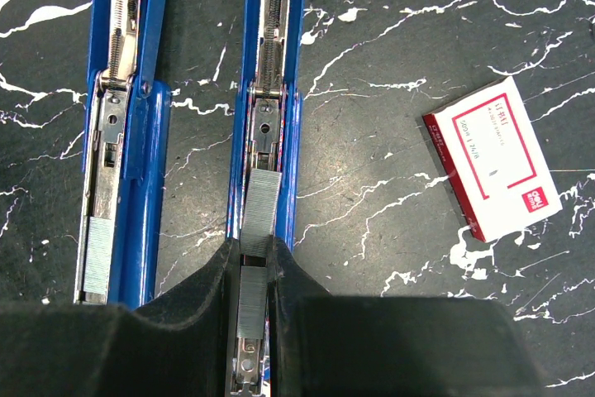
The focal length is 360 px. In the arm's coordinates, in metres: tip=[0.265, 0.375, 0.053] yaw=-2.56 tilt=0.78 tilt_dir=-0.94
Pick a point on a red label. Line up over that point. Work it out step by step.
Red label: pixel (535, 200)
Spot straight below the gripper: (253, 244)
Error right in the image ≈ 0.132 m
Error up in the image ≈ 0.016 m
Image right, in the arm's axes = (cos(yaw), sin(yaw)) = (cos(-2.56), sin(-2.56)) = (-0.836, -0.549)
Image up, in the arm's axes = (-sin(yaw), cos(yaw)) = (0.549, -0.836)
Move = error right × image right + error up × image up = 0.132 × (-0.836, -0.549) + 0.016 × (0.549, -0.836) = (-0.102, -0.086) m
New position = tip + move = (0.265, 0.375) + (-0.102, -0.086) = (0.163, 0.289) m
Length of the move = √((-0.102)² + (-0.086)²) = 0.133 m
Already lined up (within 0.02 m)? 0.133 ≥ 0.02, so no
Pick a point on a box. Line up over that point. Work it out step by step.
Box: pixel (479, 127)
Spot straight below the gripper: (253, 244)
Error right in the image ≈ 0.102 m
Error up in the image ≈ 0.050 m
Image right, in the arm's axes = (cos(yaw), sin(yaw)) = (cos(-2.56), sin(-2.56)) = (-0.836, -0.549)
Image up, in the arm's axes = (-sin(yaw), cos(yaw)) = (0.549, -0.836)
Move = error right × image right + error up × image up = 0.102 × (-0.836, -0.549) + 0.050 × (0.549, -0.836) = (-0.058, -0.098) m
New position = tip + move = (0.265, 0.375) + (-0.058, -0.098) = (0.207, 0.277) m
Length of the move = √((-0.058)² + (-0.098)²) = 0.114 m
Already lined up (within 0.02 m)? 0.114 ≥ 0.02, so no
